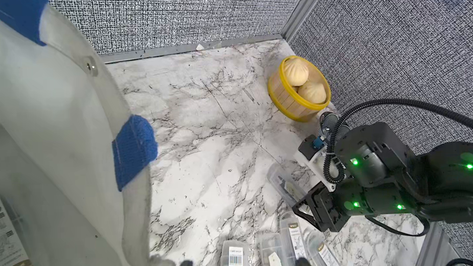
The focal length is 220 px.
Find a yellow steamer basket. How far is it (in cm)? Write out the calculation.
Location: (298, 109)
Opposite edges: (279, 66), (317, 112)
Apparent span = √((317 − 279)² + (112 − 66)²) = 60 px
Real span ≈ 14.1 cm
Distance from the camera = focal length × real span / apparent span = 220 × 14.1 / 60 = 51.7 cm
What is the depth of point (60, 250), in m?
0.263
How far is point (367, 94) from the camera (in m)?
0.692
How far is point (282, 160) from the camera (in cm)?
50.2
